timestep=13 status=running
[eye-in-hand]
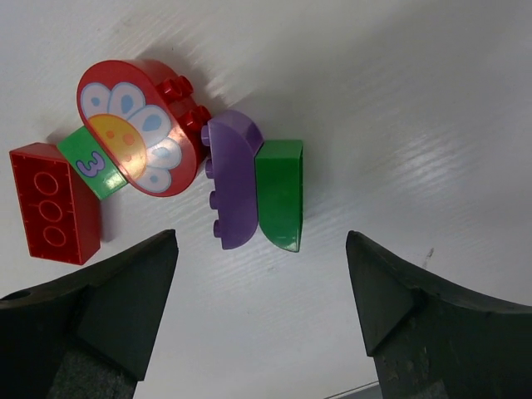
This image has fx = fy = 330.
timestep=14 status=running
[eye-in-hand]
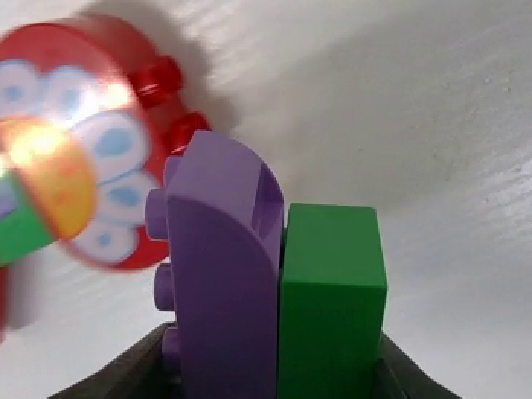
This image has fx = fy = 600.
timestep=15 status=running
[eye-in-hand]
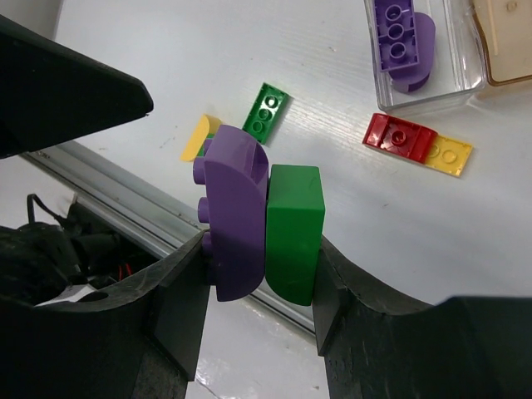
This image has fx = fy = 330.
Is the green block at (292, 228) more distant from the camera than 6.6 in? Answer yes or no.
no
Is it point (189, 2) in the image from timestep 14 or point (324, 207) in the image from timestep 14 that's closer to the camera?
point (324, 207) in the image from timestep 14
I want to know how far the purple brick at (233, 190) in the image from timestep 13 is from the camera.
around 5.9 in
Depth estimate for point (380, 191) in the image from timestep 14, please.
around 6.9 in
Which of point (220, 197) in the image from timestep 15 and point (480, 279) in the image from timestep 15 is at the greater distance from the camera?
point (480, 279) in the image from timestep 15
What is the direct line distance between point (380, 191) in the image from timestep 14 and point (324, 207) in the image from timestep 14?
around 1.8 in
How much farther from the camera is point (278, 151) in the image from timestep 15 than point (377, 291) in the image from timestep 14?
10.7 in
